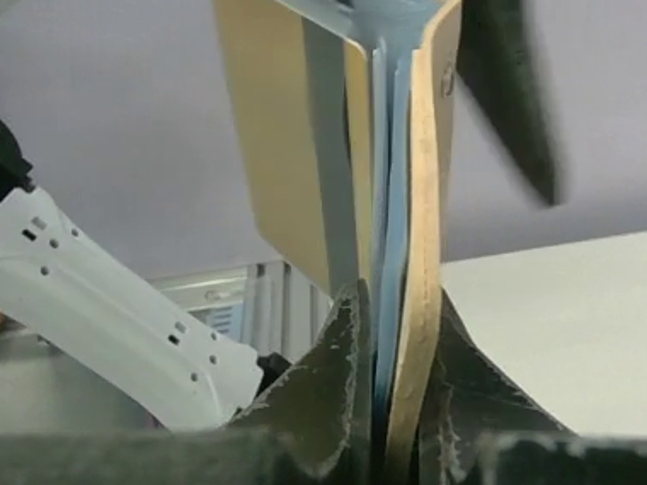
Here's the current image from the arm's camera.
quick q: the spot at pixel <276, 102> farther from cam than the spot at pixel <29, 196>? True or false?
False.
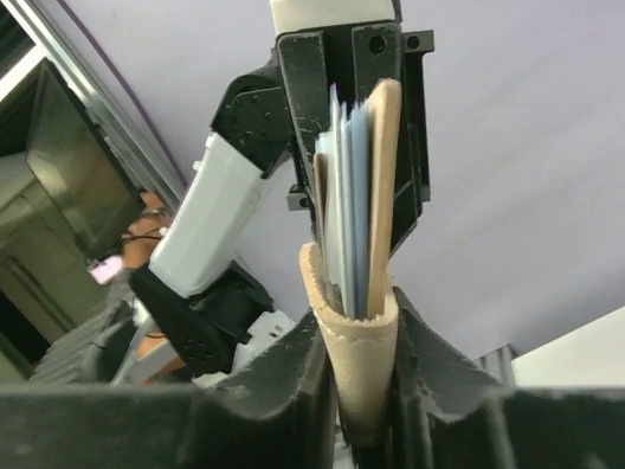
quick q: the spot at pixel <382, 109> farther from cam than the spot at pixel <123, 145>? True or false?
False.
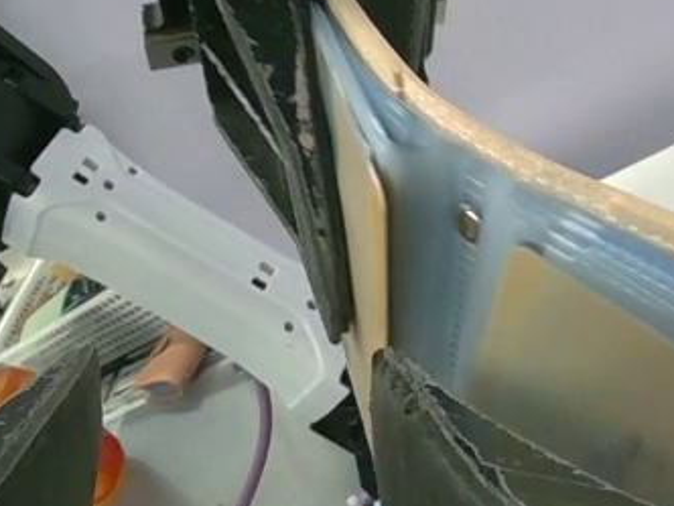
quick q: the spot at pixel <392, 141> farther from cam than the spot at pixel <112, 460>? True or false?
False.
